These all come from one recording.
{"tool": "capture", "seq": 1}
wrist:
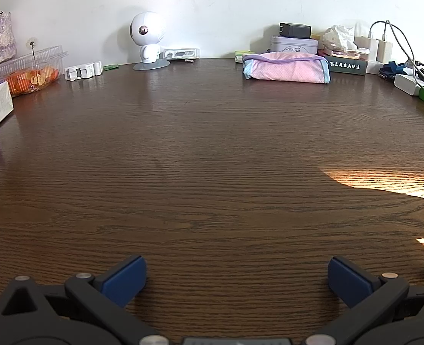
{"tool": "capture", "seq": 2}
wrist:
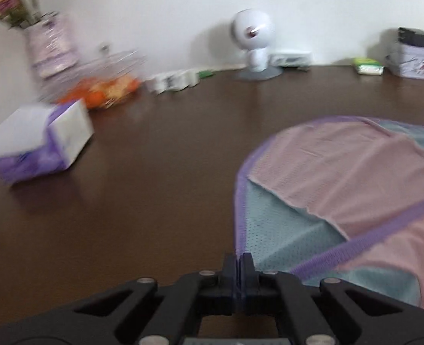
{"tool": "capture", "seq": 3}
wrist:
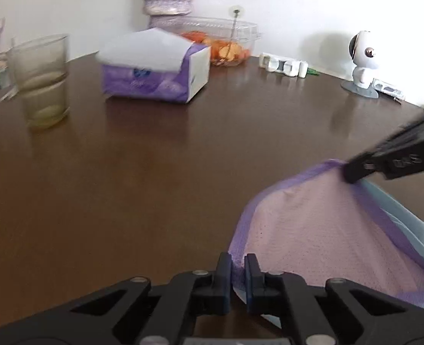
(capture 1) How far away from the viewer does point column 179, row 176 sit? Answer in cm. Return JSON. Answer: {"result_cm": 23.4}
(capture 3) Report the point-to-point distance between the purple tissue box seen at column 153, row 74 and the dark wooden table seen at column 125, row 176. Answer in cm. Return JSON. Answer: {"result_cm": 16.6}
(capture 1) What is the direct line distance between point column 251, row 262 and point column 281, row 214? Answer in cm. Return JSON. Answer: {"result_cm": 4.7}
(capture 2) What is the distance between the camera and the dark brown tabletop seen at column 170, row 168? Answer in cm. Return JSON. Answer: {"result_cm": 29.8}
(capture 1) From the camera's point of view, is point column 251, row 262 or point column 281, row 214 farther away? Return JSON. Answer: {"result": "point column 281, row 214"}
